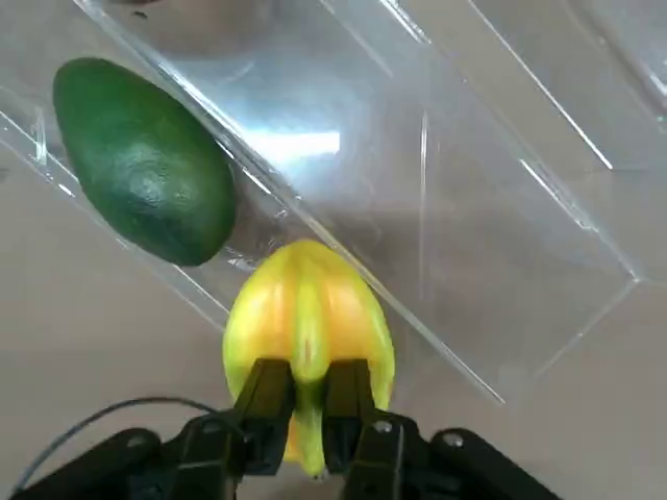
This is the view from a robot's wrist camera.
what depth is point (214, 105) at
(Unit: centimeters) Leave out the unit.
22.5
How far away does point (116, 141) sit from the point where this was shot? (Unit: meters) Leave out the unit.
0.149
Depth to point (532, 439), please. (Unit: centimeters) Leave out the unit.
27.4
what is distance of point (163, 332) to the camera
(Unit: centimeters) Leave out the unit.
24.7
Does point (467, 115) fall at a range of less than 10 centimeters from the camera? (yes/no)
No
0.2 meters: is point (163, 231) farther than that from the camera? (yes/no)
No
